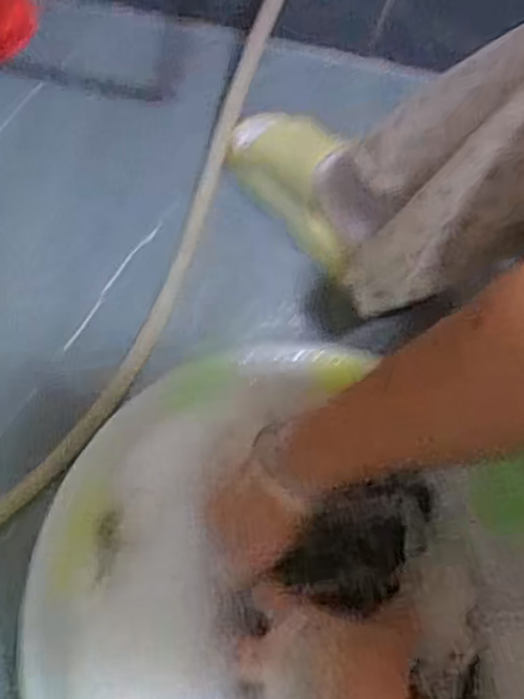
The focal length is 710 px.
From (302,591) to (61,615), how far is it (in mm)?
153

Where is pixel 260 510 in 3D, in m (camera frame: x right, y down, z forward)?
(-0.004, 0.100, 0.480)

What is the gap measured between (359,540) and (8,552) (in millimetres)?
263

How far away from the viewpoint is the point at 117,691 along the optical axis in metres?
0.466

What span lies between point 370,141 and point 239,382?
0.772 ft

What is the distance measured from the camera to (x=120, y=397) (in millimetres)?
604

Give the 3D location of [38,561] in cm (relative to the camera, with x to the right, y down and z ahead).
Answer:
(-14.7, 13.6, 47.4)

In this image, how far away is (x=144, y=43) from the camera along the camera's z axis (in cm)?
78.8

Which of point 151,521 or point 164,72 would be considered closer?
point 151,521

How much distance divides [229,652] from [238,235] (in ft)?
1.201

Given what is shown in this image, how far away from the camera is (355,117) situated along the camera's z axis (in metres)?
0.906

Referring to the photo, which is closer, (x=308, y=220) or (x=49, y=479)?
(x=49, y=479)

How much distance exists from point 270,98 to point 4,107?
331 mm

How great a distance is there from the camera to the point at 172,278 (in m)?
0.674

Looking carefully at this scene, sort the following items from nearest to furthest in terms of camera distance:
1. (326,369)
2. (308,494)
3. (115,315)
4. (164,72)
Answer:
(308,494), (326,369), (115,315), (164,72)

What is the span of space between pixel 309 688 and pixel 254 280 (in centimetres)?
38.0

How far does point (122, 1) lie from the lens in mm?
802

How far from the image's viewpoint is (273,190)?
69.9 cm

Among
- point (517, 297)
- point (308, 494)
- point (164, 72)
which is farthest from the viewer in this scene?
point (164, 72)

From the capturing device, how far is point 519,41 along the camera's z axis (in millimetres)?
469

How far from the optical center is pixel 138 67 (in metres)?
0.795

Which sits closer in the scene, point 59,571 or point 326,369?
point 59,571

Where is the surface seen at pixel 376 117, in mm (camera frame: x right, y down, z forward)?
(147, -301, 908)
